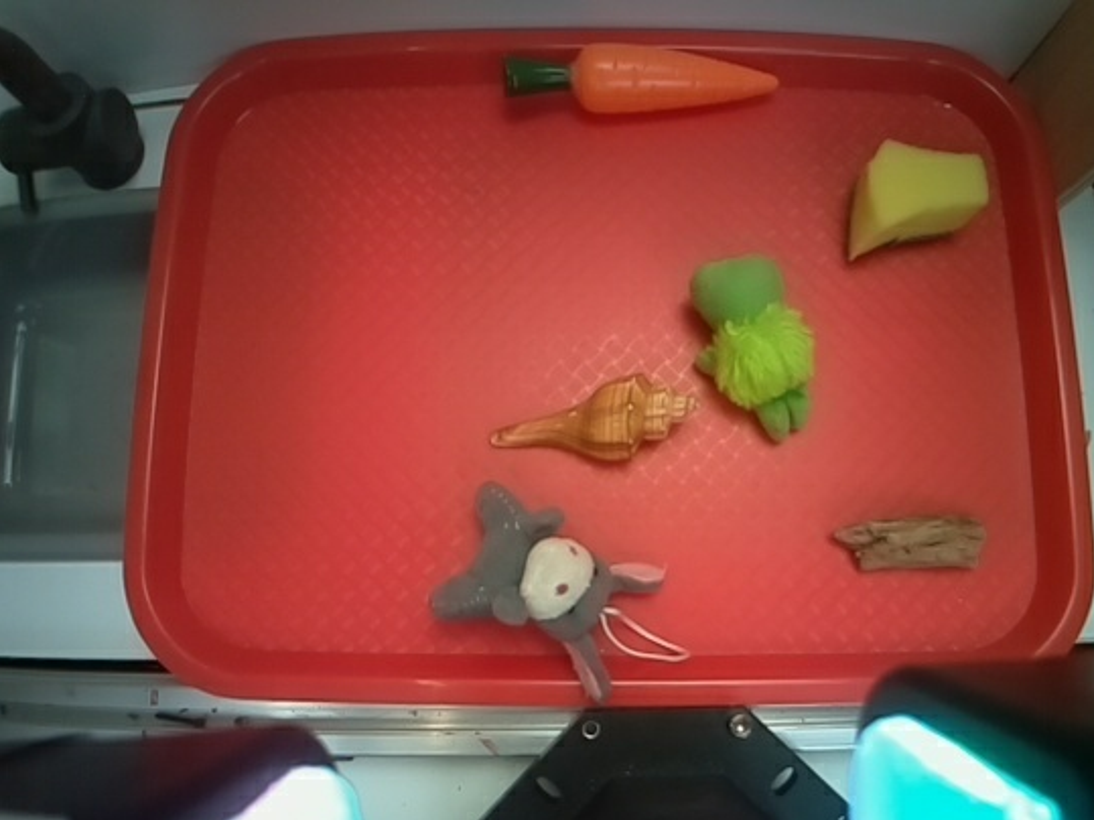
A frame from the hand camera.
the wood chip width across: 0.022 metres
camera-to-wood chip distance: 0.280 metres
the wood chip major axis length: 0.061 metres
